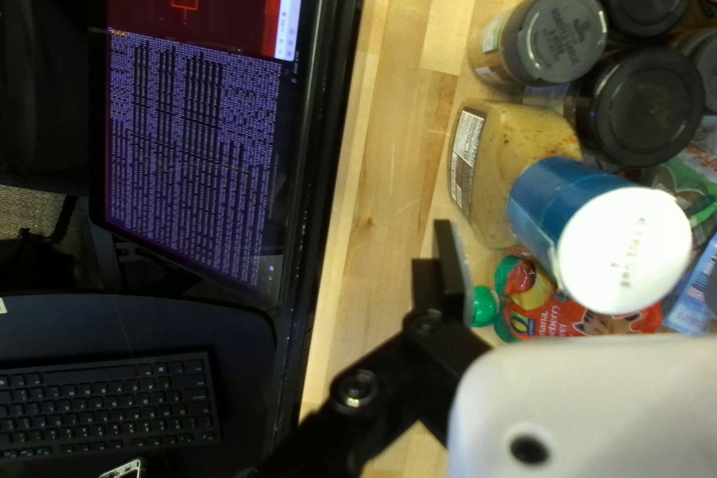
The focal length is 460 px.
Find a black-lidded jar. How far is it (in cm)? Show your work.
Position in the image: (631, 106)
Opposite edges: (601, 61), (642, 167)
Apparent span = sqrt((642 - 601)^2 + (167 - 61)^2) = 114 px
Real span ≈ 5.4 cm
Distance = focal length * real span / apparent span = 460 * 5.4 / 114 = 21.8 cm
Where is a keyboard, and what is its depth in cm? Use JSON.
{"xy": [132, 404], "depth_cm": 58.1}
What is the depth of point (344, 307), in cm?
37.0
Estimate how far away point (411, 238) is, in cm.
35.6
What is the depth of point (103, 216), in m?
0.415
